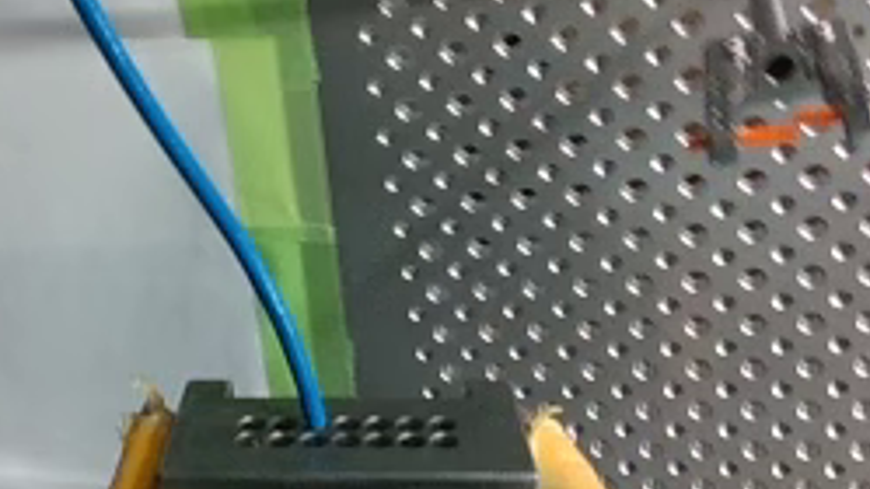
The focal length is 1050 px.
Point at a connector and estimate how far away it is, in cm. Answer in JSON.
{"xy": [347, 462], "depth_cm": 11.3}
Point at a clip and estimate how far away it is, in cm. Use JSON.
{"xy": [787, 64], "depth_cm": 24.6}
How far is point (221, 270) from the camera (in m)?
0.461
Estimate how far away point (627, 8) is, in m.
0.358
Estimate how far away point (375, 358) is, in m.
0.459
